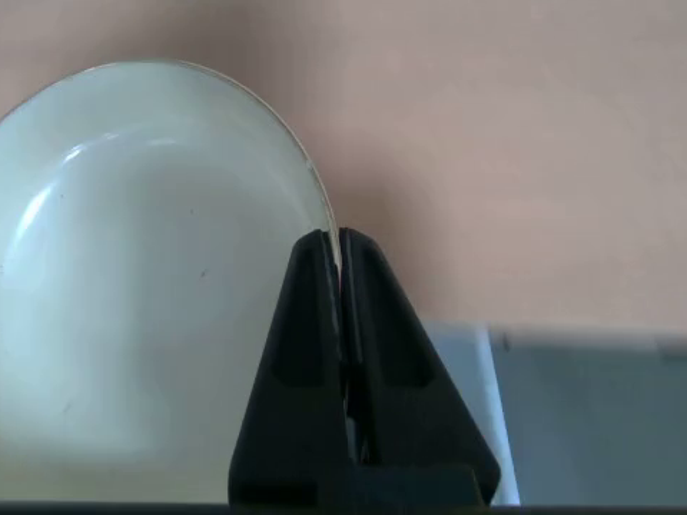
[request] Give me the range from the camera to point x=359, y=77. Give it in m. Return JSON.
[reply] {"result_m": 0.20}
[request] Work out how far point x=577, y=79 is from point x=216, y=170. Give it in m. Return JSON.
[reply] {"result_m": 0.14}
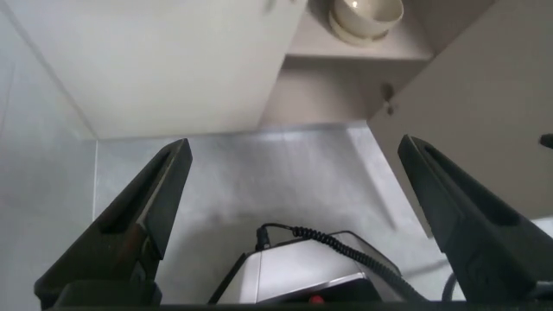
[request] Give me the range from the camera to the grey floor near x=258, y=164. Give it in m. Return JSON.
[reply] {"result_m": 0.89}
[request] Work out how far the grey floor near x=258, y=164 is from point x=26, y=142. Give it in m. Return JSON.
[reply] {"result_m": 0.56}
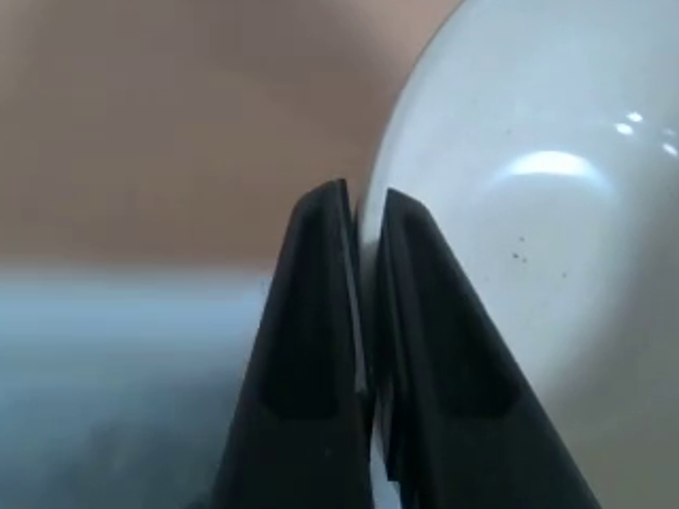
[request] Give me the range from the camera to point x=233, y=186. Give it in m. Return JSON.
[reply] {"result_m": 0.23}
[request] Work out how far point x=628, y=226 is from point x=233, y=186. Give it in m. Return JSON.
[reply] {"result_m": 0.12}
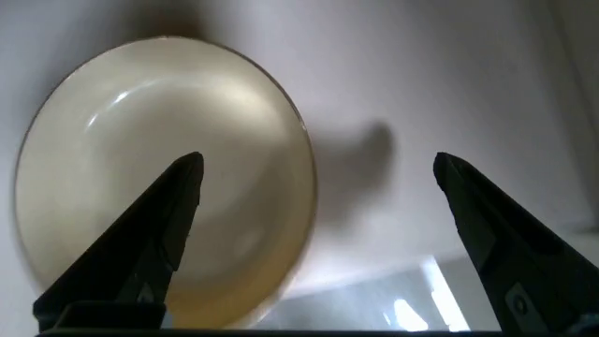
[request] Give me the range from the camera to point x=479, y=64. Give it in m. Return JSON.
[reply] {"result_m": 0.17}
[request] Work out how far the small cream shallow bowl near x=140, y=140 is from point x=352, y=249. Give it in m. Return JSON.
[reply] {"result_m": 0.14}
